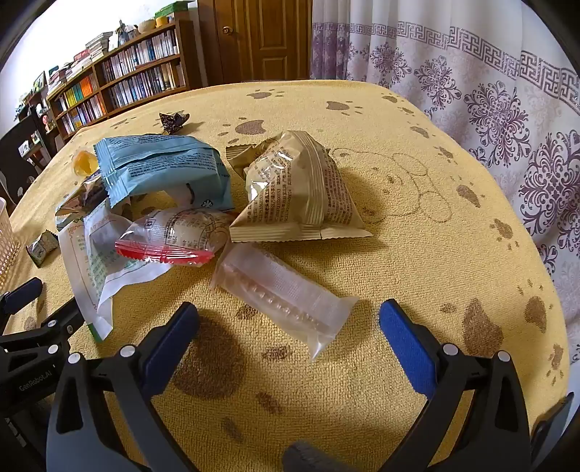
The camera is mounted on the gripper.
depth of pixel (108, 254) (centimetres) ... 11
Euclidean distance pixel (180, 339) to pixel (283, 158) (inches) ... 4
